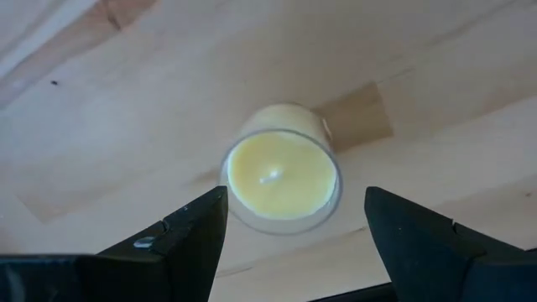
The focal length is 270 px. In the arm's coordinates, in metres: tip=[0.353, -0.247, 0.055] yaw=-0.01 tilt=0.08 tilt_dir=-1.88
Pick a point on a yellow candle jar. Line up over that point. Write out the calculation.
Yellow candle jar: pixel (280, 176)
Where the gripper would land: (293, 185)
Offset right in the picture ≈ -0.006 m
Offset up in the picture ≈ 0.004 m
Picture right, in the arm's axes = (cos(yaw), sin(yaw)) = (cos(-0.01), sin(-0.01)) = (1.000, -0.010)
Picture up, in the arm's axes = (-sin(yaw), cos(yaw)) = (0.010, 1.000)
Move = offset right × picture right + offset up × picture up = -0.006 × (1.000, -0.010) + 0.004 × (0.010, 1.000) = (-0.006, 0.004) m
New position = tip + move = (0.353, -0.247) + (-0.006, 0.004) = (0.347, -0.243) m
Distance to move = √((-0.006)² + 0.004²) = 0.007 m
Lined up to begin with (within 0.02 m)? 0.007 < 0.02, so yes
